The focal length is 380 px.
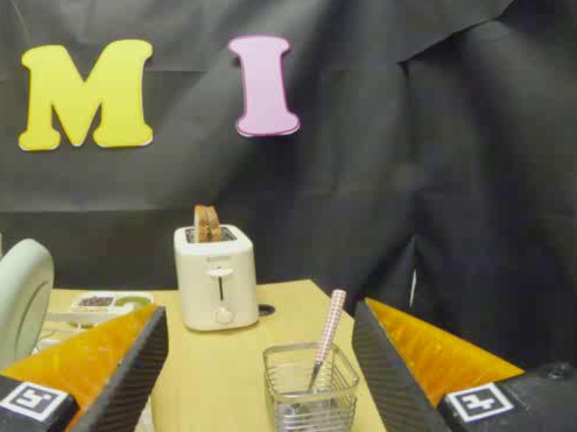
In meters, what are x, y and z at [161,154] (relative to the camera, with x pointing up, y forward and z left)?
(0.166, 0.864, 0.308)

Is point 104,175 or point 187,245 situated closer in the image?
point 187,245

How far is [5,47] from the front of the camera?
673mm

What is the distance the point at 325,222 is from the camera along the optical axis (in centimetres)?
102.9

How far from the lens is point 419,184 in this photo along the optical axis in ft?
3.442

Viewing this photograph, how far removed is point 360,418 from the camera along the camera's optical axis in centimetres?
34.5

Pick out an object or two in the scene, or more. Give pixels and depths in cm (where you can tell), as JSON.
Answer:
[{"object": "pale green plate", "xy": [13, 303]}, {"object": "small wire basket", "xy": [310, 409]}, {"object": "cream toaster", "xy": [216, 276], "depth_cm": 56.2}, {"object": "spoon", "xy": [326, 340], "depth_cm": 34.9}]

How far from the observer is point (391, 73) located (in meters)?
1.016

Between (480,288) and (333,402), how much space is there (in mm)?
652

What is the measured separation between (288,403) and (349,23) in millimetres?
1111

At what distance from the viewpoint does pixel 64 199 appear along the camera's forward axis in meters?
0.796

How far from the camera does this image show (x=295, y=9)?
918 millimetres

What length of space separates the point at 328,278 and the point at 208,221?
0.515 meters

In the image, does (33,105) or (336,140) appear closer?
(33,105)

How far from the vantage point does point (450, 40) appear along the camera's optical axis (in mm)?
782

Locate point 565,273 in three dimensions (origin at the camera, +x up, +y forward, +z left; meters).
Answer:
(-0.145, 0.545, -0.511)

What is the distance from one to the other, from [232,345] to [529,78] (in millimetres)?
754

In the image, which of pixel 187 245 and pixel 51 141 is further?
pixel 51 141
